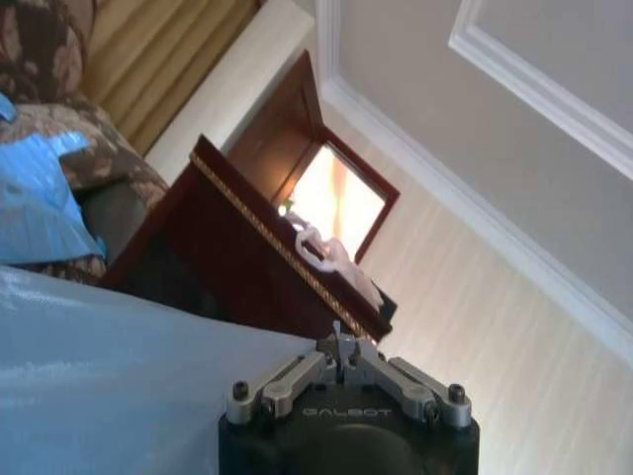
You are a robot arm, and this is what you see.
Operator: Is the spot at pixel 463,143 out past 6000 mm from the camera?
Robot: No.
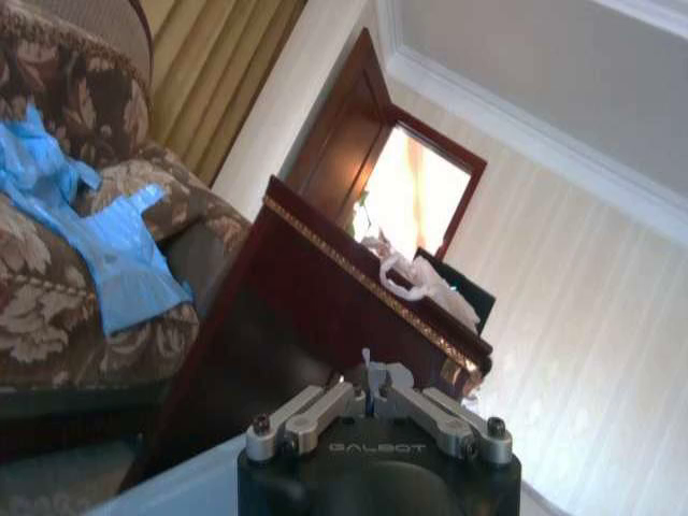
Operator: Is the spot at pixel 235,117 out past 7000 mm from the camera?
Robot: No.
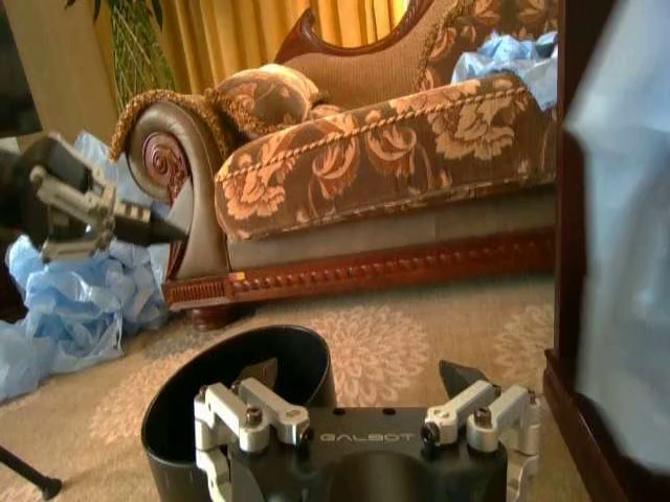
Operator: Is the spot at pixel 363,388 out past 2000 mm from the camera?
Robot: No.
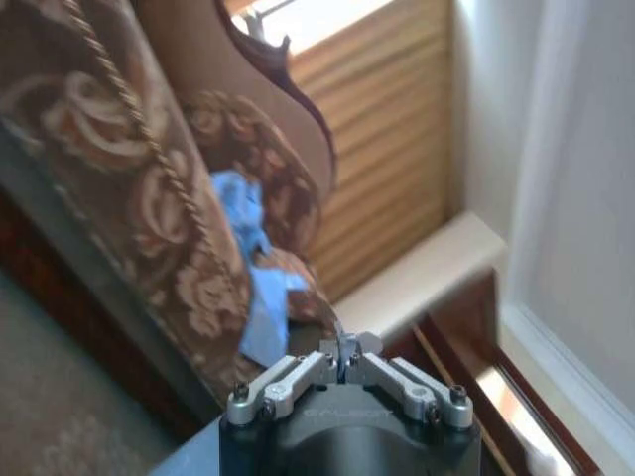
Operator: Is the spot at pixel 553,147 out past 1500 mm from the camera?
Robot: Yes.
